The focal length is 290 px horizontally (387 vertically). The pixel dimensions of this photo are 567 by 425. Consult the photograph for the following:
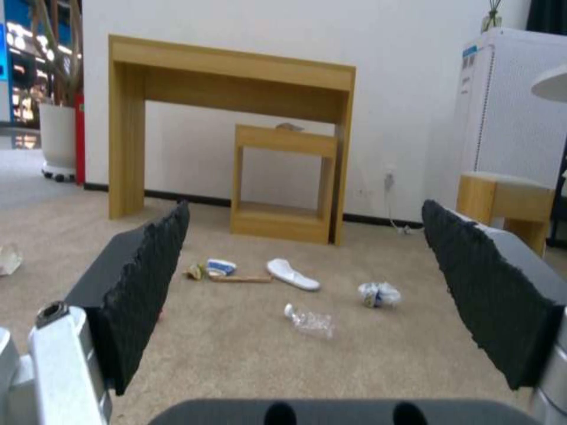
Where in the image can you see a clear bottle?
(310, 321)

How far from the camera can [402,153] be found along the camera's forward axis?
2.26 m

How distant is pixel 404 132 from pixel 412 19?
24.92 inches

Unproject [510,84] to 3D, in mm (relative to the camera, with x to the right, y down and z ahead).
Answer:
(1273, -541, 1595)

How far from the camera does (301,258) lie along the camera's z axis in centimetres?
143.6

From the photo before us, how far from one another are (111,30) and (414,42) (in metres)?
2.29

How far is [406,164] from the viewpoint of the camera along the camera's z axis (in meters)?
2.27

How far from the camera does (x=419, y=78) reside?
7.216 ft

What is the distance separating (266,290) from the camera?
1.10 m

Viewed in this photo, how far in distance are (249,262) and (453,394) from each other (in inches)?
33.68

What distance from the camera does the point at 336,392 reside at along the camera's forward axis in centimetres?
68.3

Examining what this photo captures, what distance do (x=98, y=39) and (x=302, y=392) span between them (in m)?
2.41

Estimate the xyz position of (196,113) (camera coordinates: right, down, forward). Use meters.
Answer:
(-0.685, -0.581, 2.213)

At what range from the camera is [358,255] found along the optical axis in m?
1.57

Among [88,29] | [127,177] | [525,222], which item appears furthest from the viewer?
[88,29]

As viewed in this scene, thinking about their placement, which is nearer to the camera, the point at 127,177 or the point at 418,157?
the point at 127,177

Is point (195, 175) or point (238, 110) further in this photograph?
point (195, 175)

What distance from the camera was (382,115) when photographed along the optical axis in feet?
7.31
